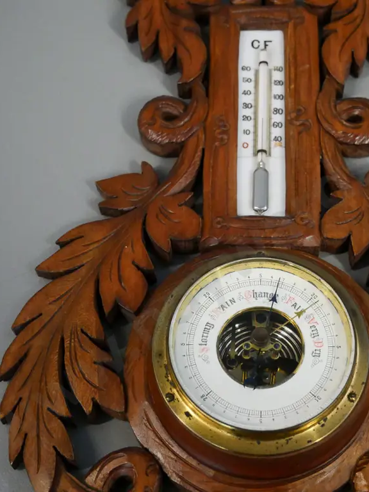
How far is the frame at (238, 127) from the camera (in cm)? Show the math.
Endpoints: (265, 6), (259, 244)
Actual size ≈ 18.4 cm
Apparent size = √((265 - 259)² + (244 - 6)²) = 238 px
Focal length ≈ 870 px
Depth = focal length × actual size / apparent size = 870 × 18.4 / 238 = 67.3 cm
